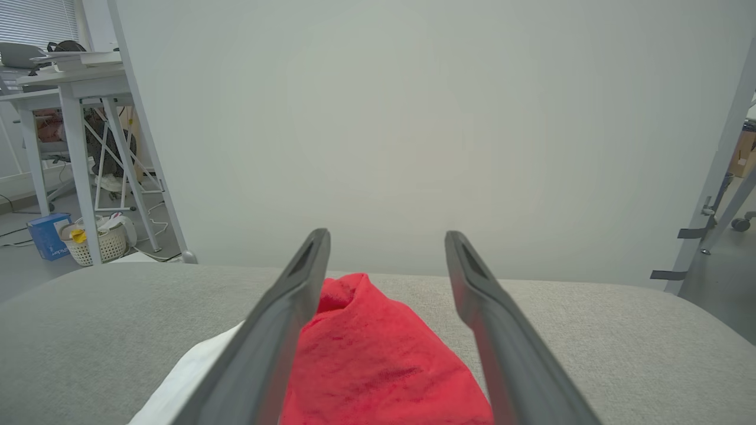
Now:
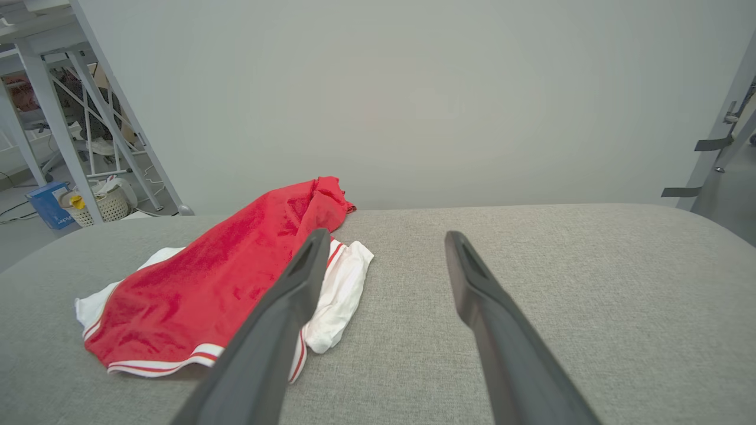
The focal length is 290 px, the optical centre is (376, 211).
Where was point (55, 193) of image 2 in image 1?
[57, 225]
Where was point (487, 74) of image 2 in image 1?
[488, 159]
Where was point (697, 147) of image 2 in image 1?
[679, 235]
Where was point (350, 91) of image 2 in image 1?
[365, 162]
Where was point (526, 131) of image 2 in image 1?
[523, 210]
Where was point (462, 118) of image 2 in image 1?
[464, 194]
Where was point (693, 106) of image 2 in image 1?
[672, 198]
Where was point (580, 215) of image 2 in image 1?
[575, 294]
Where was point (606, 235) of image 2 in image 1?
[600, 316]
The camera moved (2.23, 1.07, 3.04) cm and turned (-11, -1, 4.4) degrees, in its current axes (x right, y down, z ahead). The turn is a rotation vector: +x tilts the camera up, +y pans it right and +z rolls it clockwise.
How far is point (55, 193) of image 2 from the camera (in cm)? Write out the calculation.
In image 1: (57, 225)
Lens distortion: too large to triangulate
Depth by eye ≈ 119.0 cm
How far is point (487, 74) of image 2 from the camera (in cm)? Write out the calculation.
In image 1: (488, 159)
Lens distortion: small
With the camera's turn undone = (488, 159) rotated by (11, 1, -4.4) degrees = (494, 89)
Disparity in y = 89 − 74 = 15 px
Pixels from centre = 89 − 211 = -122 px
Depth = (focal length × move down − pixels from centre × move ahead) ÷ disparity = (290 × 1.07 − (-122) × 3.04) ÷ 15 = (310.3 − (-370.88)) ÷ 15 = 681.18 ÷ 15 = 45.4 cm
